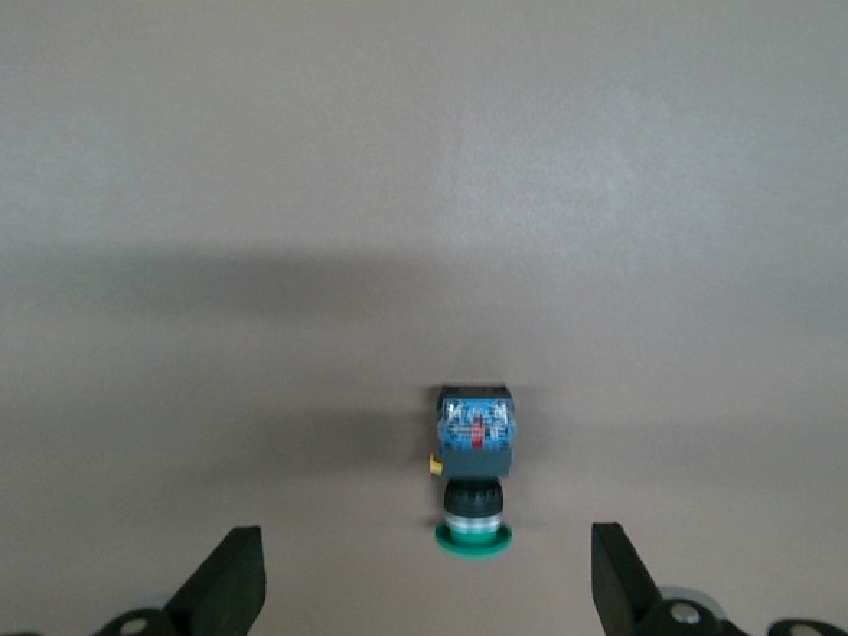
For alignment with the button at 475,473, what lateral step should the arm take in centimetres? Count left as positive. -1.6
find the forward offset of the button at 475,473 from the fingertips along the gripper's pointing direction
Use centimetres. 8.3
